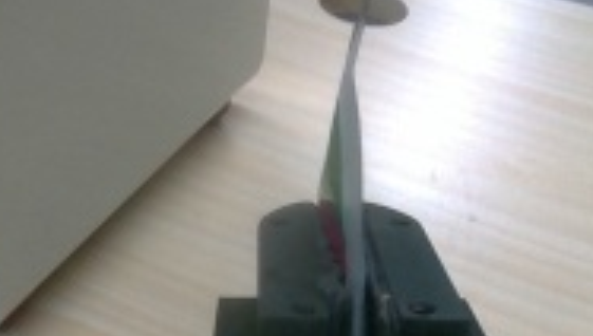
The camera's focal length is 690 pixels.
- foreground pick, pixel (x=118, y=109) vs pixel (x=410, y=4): Pixel (x=118, y=109)
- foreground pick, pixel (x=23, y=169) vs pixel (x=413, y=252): Pixel (x=413, y=252)
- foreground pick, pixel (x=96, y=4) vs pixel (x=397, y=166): Pixel (x=96, y=4)
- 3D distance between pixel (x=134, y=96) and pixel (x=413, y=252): 127mm
